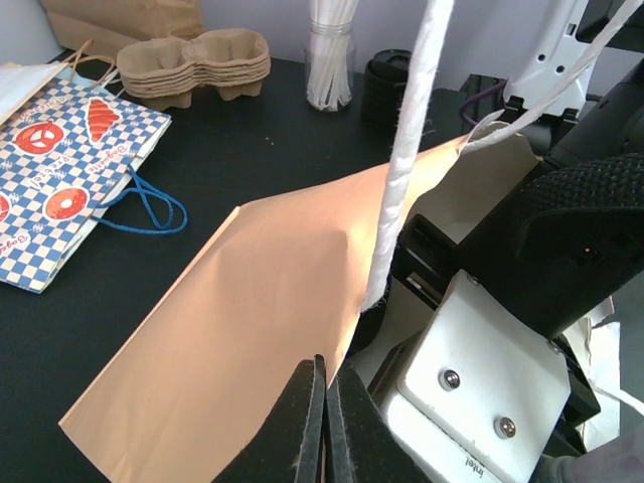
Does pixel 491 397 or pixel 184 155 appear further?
pixel 184 155

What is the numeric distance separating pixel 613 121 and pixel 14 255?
19.79 inches

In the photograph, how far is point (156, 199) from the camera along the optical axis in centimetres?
48.2

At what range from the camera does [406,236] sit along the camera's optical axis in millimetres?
167

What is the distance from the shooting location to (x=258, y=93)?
624 millimetres

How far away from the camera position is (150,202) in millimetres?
479

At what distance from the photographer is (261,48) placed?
0.589m

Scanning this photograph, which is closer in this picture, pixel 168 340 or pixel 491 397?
pixel 491 397

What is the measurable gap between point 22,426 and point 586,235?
0.420 meters

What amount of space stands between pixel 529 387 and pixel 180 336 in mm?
156

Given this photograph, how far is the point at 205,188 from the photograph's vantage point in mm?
499

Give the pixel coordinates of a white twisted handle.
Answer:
(403, 171)

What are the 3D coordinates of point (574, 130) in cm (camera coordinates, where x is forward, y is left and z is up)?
(15.7, -10.1, 4.6)

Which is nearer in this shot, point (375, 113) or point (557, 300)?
point (557, 300)

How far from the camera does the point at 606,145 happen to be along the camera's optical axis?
138 millimetres

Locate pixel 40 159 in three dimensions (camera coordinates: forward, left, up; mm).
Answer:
(465, 338, 100)

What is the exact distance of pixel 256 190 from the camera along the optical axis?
0.499 meters

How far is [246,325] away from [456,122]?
53.5 centimetres
